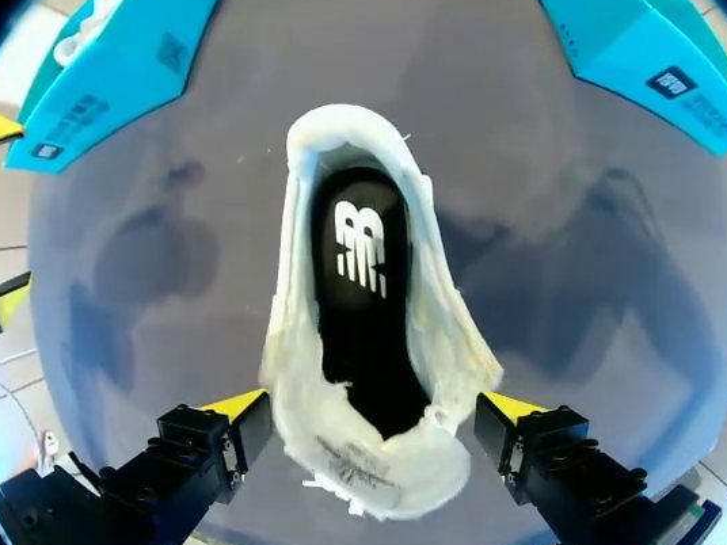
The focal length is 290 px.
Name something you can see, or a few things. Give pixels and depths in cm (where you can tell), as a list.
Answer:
- white shoe [295,298]: 13.6 cm
- black insole [383,357]
- white logo [362,241]: 16.9 cm

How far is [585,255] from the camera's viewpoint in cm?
19.4

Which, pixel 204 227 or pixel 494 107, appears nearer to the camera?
pixel 494 107

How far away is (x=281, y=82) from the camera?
8.27 inches

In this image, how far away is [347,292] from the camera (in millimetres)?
173

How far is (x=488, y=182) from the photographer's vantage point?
20.0 centimetres

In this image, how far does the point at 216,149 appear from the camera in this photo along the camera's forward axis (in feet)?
0.722

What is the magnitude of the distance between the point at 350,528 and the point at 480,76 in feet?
1.611

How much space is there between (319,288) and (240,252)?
94 millimetres

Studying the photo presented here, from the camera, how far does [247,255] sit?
0.732ft

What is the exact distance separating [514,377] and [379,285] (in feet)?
0.490

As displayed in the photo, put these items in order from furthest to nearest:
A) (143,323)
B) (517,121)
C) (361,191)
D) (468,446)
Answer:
(143,323), (468,446), (517,121), (361,191)

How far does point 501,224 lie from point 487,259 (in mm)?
30

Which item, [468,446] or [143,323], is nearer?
[468,446]

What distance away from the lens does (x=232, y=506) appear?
0.252 meters

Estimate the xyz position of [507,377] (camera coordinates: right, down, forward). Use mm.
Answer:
(123, 88, 209)

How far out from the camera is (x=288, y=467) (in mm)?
236

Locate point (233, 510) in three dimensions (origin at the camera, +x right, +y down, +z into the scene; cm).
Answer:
(-18.0, 31.3, 25.3)
